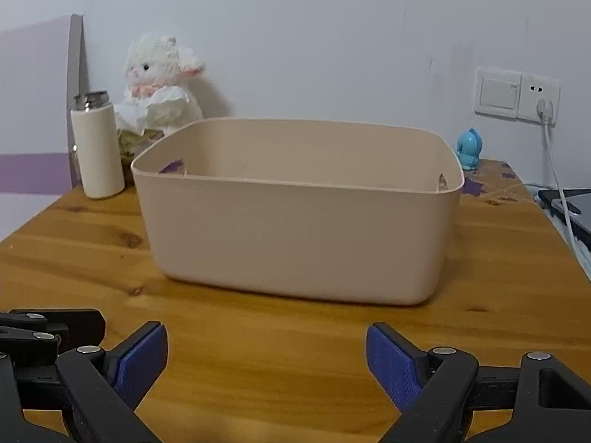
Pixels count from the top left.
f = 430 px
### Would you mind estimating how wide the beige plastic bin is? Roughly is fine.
approx. 27 centimeters

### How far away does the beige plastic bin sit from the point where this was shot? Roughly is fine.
approx. 33 centimeters

